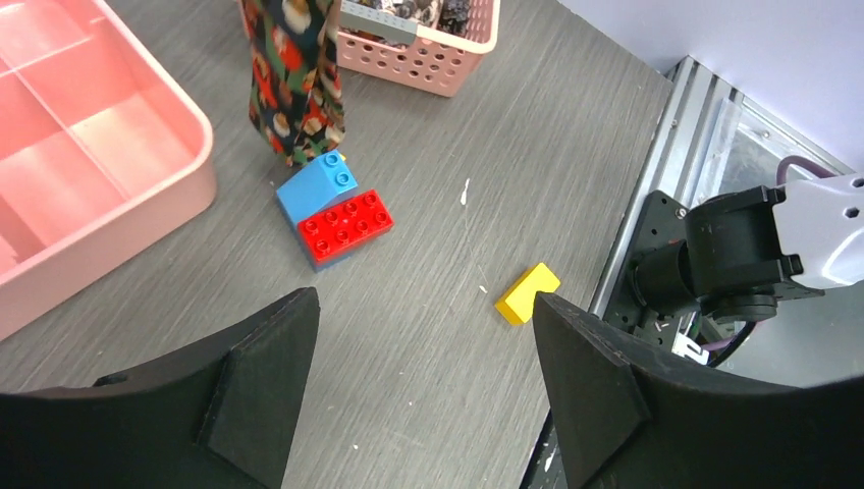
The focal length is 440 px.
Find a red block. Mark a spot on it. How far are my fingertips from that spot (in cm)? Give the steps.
Where the fingertips would meet: pixel (422, 299), depth ≈ 14.9 cm
Red block: pixel (355, 221), depth ≈ 32.5 cm
Ahead = object depth − fingertip depth = 32.5 − 14.9 = 17.6 cm
Right of the fingertips ≈ -5.3 cm
Down from the fingertips ≈ -3.6 cm
Total distance = √(ahead² + right² + down²) = √(17.6² + (-5.3)² + (-3.6)²) = 18.7 cm
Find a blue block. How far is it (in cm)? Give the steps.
Location: (322, 185)
Edge pixels: (303, 167), (326, 208)
Apparent size = √((326 − 303)² + (208 − 167)²) = 47 px
True size ≈ 3.4 cm
Distance = focal length × true size ÷ apparent size = 440 × 3.4 ÷ 47 = 31.8 cm
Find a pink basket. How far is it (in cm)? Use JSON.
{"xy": [109, 178], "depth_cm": 31.7}
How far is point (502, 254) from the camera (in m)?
0.394
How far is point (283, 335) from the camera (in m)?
0.115
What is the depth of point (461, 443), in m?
0.338
